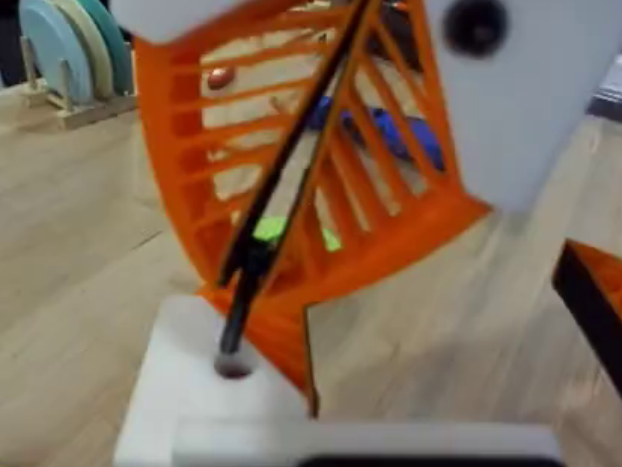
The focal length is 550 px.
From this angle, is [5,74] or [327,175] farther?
[5,74]

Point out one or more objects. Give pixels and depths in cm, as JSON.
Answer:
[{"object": "thin dark rod", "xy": [243, 296], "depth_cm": 15.6}, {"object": "holder", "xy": [95, 110], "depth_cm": 58.3}]

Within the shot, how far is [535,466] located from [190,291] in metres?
0.347

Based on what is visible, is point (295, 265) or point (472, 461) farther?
point (295, 265)

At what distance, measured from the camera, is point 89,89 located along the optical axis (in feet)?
1.831

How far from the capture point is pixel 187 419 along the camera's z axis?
0.095m

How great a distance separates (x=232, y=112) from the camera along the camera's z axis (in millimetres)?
648

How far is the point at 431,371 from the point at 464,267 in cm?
12.4

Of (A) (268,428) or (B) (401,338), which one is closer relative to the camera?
(A) (268,428)

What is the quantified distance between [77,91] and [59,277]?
9.80 inches

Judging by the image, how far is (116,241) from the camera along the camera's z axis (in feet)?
1.426

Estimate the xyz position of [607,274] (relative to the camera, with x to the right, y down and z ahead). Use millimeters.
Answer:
(81, 11, 151)

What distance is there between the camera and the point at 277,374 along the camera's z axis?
10.7 centimetres

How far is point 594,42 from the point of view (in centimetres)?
10.6

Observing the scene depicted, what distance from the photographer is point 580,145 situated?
69.0 centimetres

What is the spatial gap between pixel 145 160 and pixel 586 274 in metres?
0.461

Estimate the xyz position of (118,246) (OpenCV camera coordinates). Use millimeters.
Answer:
(-152, 10, 430)

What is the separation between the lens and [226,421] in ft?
0.302
